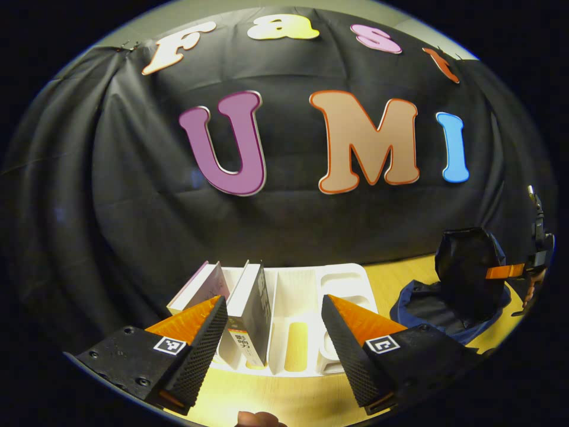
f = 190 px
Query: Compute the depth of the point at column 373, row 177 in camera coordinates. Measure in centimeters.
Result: 49.0 centimeters.
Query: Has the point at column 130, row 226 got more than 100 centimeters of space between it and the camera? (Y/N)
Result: N.
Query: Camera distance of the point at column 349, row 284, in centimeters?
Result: 33.9 centimeters.
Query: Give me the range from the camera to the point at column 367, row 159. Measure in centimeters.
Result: 46.4 centimeters.
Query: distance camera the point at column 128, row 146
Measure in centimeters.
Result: 46.0 centimeters.
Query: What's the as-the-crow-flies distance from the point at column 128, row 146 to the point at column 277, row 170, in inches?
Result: 21.4 inches.
